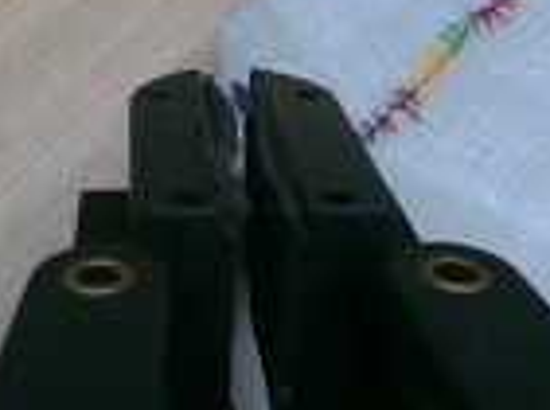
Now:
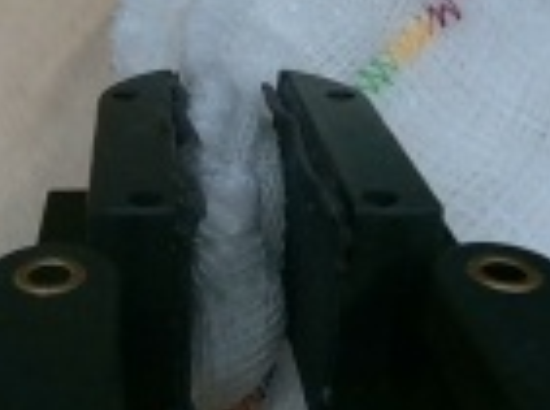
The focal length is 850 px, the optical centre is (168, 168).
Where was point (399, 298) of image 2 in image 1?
on the gripper
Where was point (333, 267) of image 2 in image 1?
on the gripper
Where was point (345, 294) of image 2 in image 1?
on the gripper
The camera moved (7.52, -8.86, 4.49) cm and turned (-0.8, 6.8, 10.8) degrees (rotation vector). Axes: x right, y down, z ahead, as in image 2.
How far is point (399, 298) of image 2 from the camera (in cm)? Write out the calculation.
Same point in image 1: it moves with the camera, so can't triangulate
Estimated depth ≈ 7.9 cm
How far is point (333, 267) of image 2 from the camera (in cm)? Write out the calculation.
Same point in image 1: it moves with the camera, so can't triangulate
Estimated depth ≈ 8.1 cm
